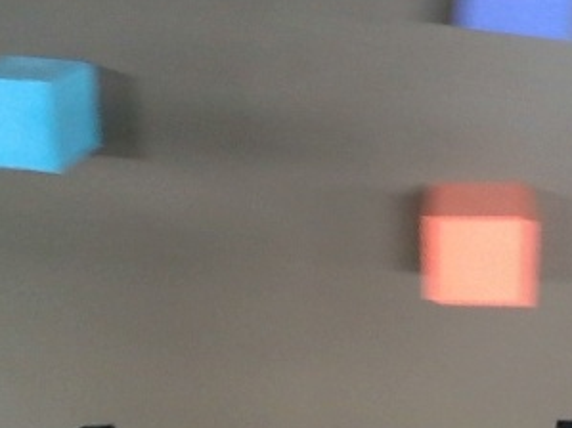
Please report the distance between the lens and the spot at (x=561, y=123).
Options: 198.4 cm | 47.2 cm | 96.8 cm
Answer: 47.2 cm
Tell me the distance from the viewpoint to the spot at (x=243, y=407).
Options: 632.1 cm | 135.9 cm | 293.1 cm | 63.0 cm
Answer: 63.0 cm
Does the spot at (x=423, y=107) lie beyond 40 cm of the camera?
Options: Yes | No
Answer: Yes
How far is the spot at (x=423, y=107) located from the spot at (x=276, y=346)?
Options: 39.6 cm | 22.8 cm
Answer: 22.8 cm
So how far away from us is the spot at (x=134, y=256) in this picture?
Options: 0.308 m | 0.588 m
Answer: 0.588 m
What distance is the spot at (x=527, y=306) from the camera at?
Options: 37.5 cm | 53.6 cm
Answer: 53.6 cm
